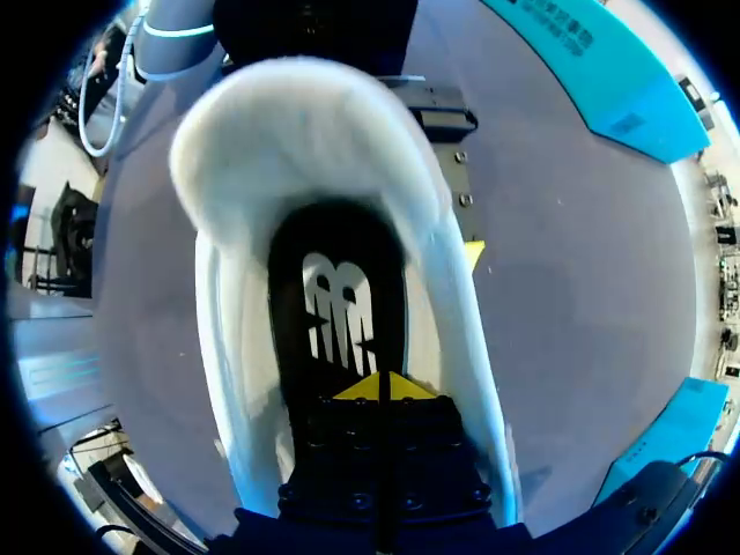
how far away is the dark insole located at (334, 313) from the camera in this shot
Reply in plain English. Roughly 4 inches.
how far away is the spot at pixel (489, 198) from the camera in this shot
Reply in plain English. Close to 6 inches.
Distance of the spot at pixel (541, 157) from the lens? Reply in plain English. Roughly 6 inches from the viewpoint.
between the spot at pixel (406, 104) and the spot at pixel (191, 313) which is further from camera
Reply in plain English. The spot at pixel (191, 313) is the farther one.
